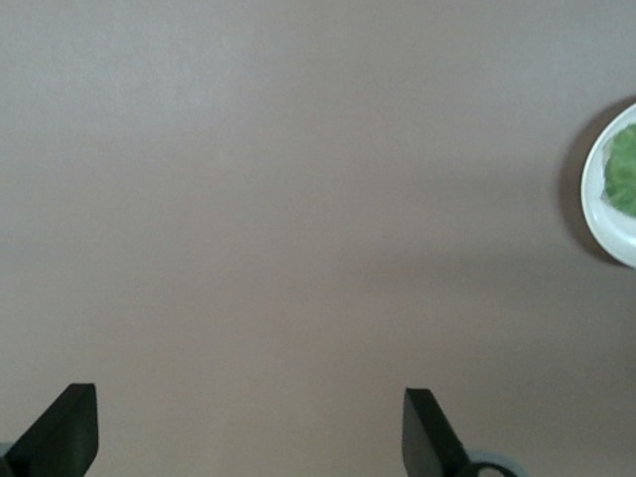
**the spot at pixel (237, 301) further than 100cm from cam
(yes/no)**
no

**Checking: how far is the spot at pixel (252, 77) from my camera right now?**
57.3cm

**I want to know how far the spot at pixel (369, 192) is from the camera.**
60.5cm

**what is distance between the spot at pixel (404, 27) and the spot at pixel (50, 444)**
54.6cm

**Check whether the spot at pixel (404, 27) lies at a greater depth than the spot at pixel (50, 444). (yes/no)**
yes

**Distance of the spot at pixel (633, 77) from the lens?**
57.8cm

